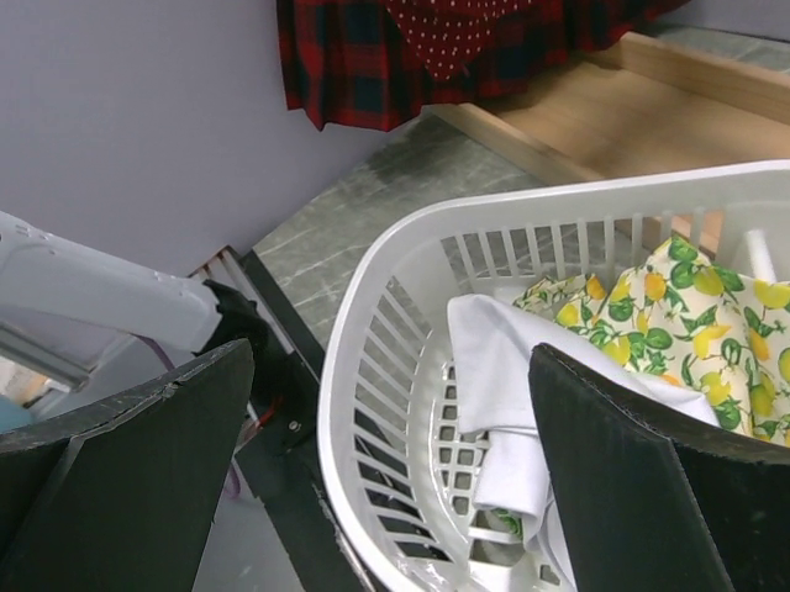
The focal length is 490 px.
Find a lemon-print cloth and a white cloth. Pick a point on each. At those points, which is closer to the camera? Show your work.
Lemon-print cloth: pixel (686, 321), depth ≈ 34.9 cm
White cloth: pixel (495, 336), depth ≈ 42.0 cm
Comparison: 34.9 < 42.0
Closer: lemon-print cloth
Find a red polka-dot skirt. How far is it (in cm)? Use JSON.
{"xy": [365, 62], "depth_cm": 58.2}
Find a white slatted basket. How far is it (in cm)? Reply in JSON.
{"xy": [399, 465], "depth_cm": 44.9}
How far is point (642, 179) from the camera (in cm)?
37.7
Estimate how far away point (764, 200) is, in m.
0.356
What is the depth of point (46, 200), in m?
0.616
